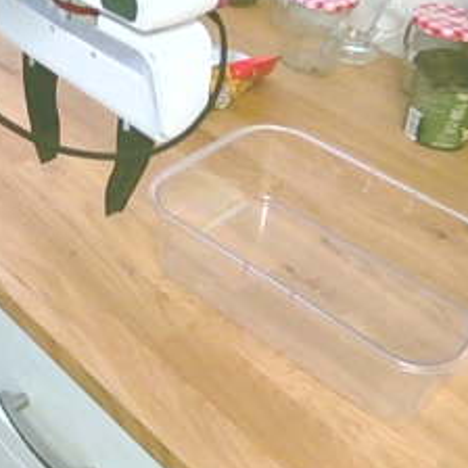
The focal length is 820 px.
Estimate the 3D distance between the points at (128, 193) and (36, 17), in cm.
14.6
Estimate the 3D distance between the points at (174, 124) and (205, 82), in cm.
3.5
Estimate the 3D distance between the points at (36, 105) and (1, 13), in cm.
7.5
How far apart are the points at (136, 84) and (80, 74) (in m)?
0.059
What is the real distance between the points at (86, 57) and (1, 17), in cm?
10.1
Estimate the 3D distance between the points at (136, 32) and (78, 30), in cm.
7.4
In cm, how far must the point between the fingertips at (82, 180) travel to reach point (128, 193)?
5.2
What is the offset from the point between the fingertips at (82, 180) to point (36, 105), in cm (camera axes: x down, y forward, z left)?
-5.9, -1.1, 3.5
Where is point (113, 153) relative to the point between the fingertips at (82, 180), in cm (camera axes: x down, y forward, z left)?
-1.8, -6.2, -2.8
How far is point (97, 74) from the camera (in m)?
0.564
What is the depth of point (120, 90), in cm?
55.3
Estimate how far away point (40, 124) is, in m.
0.652
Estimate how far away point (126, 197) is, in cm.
62.6
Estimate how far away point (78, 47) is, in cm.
56.9
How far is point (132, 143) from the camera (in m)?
0.577
